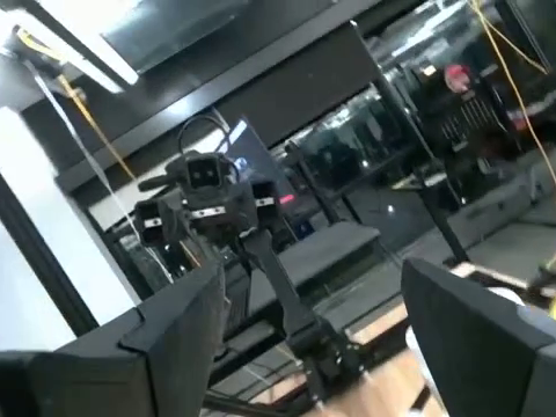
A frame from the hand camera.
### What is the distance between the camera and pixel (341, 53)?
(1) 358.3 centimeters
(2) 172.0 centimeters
1

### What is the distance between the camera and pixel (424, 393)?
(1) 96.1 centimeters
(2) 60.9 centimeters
2

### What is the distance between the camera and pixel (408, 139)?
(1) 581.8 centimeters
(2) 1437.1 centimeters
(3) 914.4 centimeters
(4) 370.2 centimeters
4

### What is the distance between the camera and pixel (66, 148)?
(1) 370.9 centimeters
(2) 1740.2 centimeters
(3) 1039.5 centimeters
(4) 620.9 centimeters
1

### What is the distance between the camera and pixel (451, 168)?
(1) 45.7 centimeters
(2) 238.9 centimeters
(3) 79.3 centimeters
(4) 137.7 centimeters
2

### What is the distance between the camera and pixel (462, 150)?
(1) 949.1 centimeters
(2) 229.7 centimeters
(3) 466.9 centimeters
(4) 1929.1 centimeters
2

